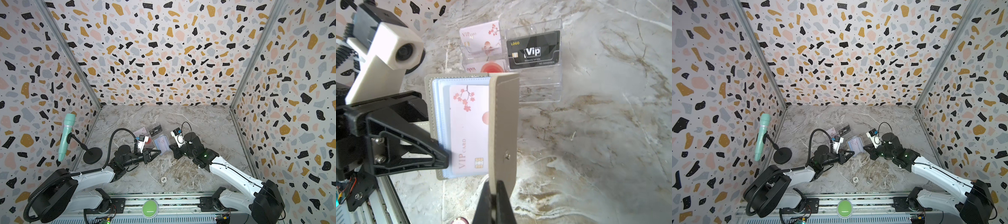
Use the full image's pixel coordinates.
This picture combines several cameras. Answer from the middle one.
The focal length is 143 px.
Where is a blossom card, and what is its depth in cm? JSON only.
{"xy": [469, 127], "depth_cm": 13.1}
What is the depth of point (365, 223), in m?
0.298
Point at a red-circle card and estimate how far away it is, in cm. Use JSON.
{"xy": [487, 67], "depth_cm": 29.5}
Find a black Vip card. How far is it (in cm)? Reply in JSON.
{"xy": [534, 49], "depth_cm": 26.6}
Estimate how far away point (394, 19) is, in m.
0.131
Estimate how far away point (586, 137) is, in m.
0.248
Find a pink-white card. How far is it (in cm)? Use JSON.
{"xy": [480, 38], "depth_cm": 29.5}
